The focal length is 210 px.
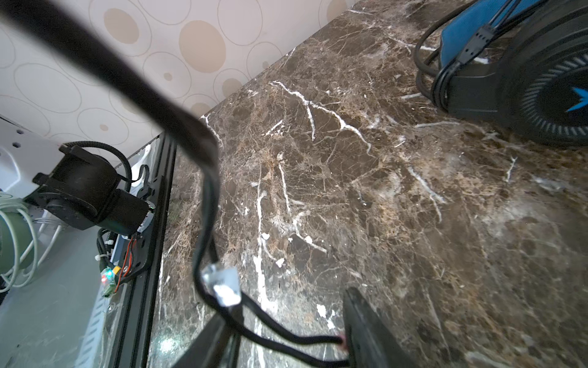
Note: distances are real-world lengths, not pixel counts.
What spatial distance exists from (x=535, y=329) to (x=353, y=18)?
52.2cm

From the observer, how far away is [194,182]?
1.286 ft

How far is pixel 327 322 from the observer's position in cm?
17.9

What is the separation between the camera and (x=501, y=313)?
0.14 meters

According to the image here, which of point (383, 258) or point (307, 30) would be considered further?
point (307, 30)

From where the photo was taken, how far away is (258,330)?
20.1 cm

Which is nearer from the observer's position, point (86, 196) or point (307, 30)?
point (86, 196)

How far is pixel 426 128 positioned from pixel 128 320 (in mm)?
447

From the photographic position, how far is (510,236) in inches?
6.12

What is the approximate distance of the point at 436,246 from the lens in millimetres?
173

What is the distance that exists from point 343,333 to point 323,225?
9.2cm

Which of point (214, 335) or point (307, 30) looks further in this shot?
point (307, 30)

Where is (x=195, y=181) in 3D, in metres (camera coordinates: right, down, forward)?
(-0.186, 0.000, 0.391)

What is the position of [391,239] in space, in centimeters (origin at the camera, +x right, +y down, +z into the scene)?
(9.0, 5.1, 19.0)

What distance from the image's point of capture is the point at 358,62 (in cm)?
35.5

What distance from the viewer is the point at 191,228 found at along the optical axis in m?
0.33

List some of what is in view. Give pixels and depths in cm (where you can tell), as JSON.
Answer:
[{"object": "thin dark-looking cable", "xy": [210, 191]}, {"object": "black headphones", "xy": [524, 80], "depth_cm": 14.6}]

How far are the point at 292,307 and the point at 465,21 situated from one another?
348 mm
